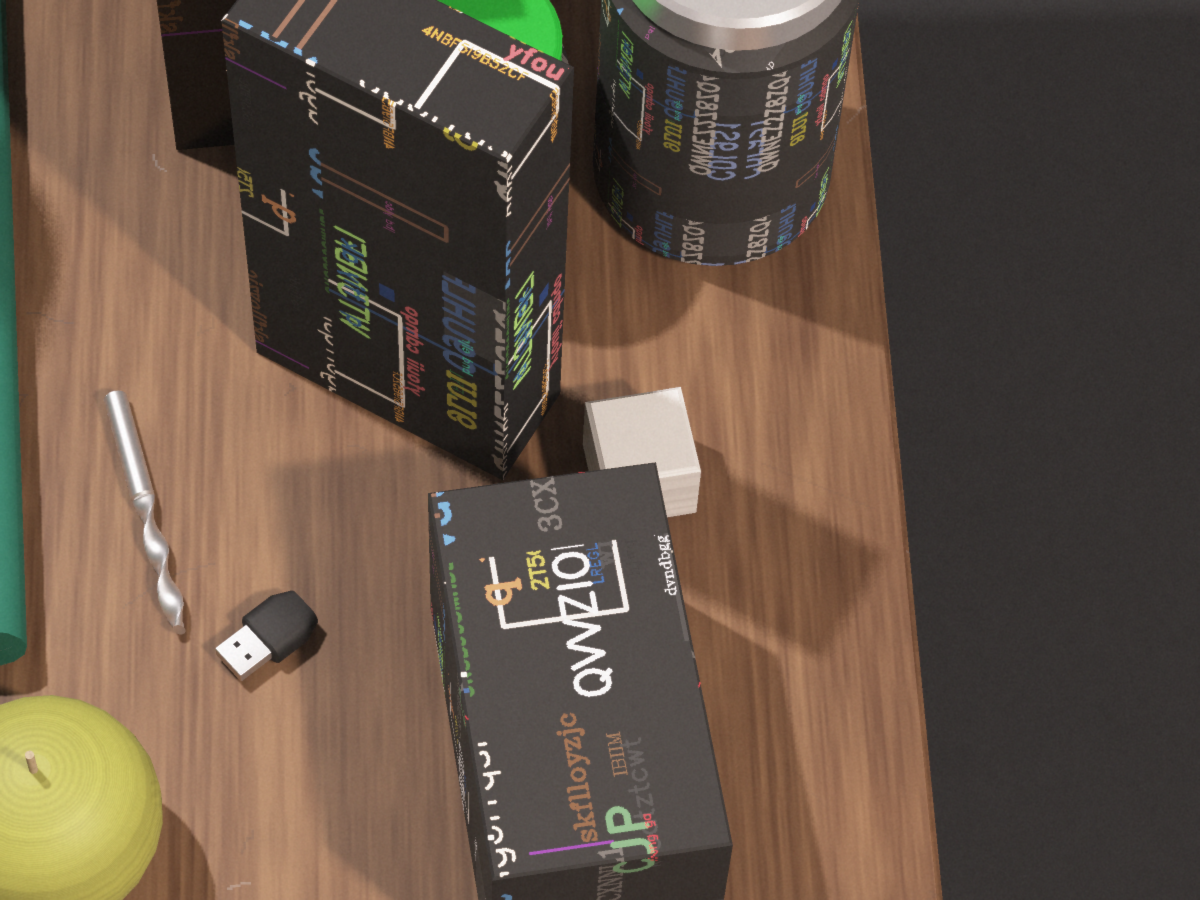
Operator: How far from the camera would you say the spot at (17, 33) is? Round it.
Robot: 119 cm
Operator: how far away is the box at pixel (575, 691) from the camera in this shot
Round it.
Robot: 100 cm
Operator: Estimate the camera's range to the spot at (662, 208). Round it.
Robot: 113 cm
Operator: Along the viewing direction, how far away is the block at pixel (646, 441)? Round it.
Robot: 109 cm
